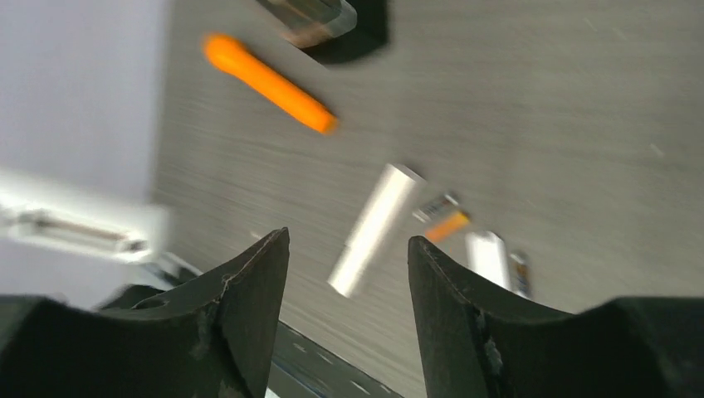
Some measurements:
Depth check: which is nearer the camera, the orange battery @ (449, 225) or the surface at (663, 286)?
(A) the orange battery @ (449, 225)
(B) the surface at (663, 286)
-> (B) the surface at (663, 286)
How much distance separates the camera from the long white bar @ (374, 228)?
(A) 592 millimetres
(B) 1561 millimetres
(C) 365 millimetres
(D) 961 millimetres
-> (C) 365 millimetres
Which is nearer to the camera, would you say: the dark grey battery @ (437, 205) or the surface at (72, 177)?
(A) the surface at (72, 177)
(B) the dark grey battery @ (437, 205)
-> (B) the dark grey battery @ (437, 205)
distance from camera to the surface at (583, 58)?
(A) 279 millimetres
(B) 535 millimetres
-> (A) 279 millimetres
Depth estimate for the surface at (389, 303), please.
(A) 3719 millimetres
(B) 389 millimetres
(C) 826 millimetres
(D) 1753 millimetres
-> (B) 389 millimetres
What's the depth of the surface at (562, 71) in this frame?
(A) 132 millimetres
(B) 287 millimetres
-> (B) 287 millimetres
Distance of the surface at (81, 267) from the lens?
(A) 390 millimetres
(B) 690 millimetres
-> (B) 690 millimetres
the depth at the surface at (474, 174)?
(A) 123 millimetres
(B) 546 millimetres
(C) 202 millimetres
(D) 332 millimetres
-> (D) 332 millimetres
